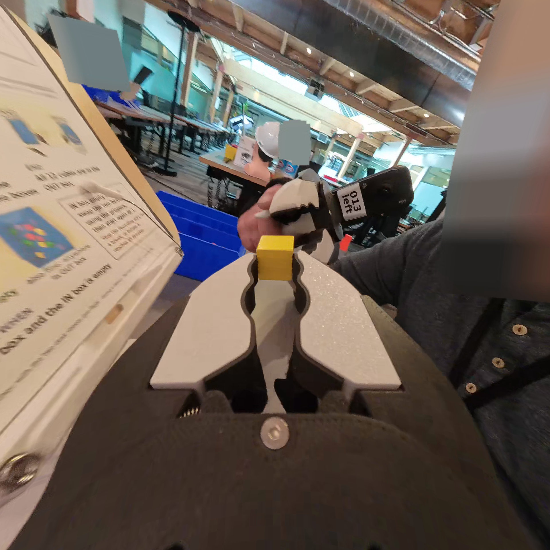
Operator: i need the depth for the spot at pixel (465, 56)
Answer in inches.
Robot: 118.2 in
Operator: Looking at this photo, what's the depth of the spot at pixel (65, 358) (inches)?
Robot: 4.8 in
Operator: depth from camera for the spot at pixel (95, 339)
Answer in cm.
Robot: 14.1 cm
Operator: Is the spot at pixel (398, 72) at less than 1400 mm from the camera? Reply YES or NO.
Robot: NO
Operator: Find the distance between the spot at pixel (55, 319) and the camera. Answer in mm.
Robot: 127 mm
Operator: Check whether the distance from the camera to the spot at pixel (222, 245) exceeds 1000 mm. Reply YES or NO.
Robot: NO
